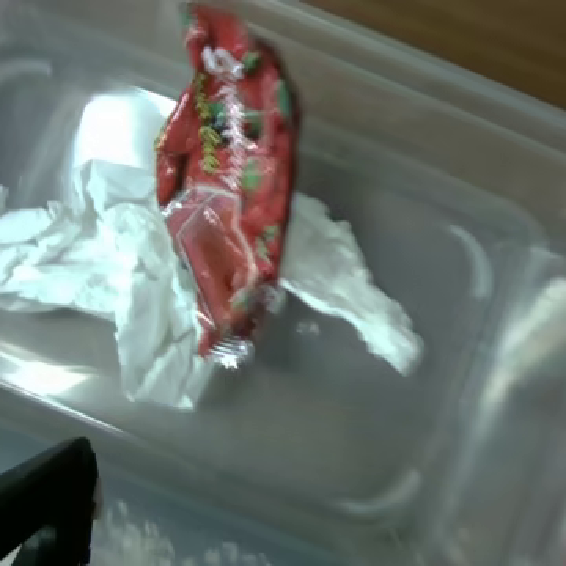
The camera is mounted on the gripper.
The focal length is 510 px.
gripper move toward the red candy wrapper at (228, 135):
Left by 4.4 centimeters, up by 3.8 centimeters and forward by 12.3 centimeters
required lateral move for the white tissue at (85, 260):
Left
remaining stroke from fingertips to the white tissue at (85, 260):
13.3 centimeters
